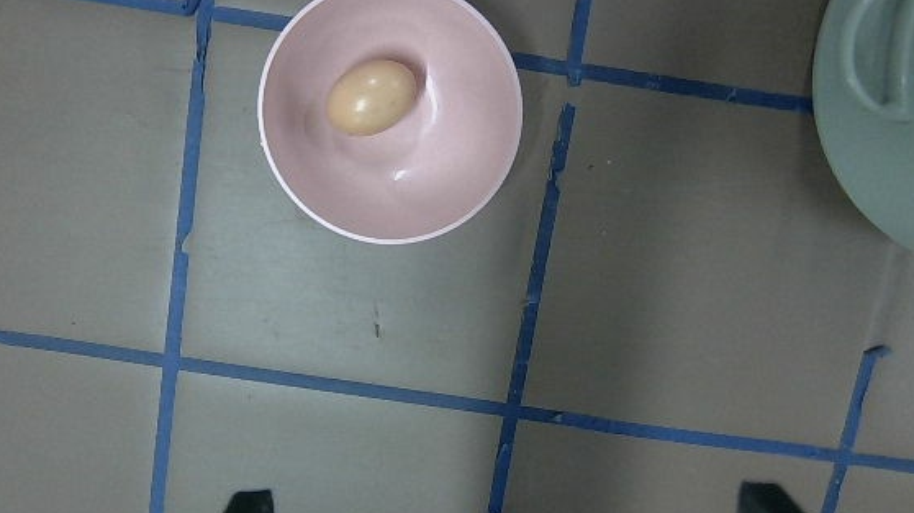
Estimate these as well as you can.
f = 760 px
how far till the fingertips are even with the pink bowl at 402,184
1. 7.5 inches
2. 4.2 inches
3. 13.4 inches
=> 3
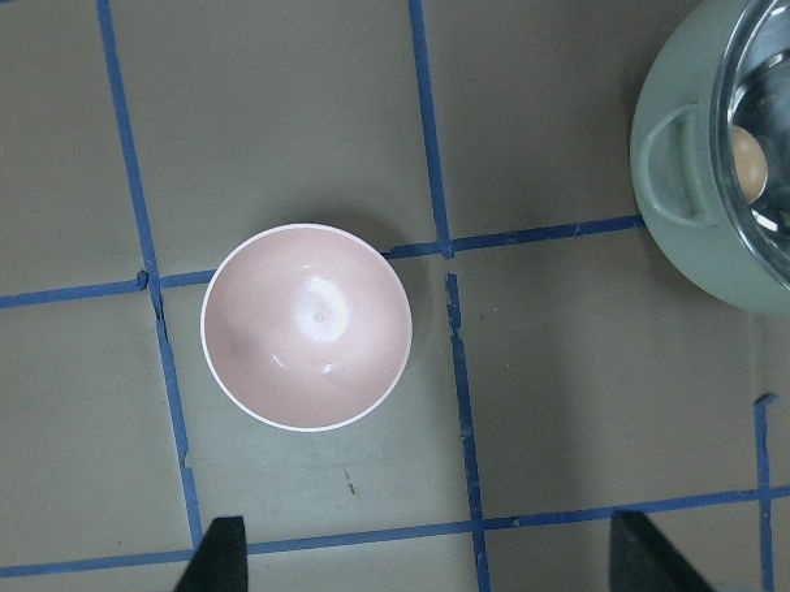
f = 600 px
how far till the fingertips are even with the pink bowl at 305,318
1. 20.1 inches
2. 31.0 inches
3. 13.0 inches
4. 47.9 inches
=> 3
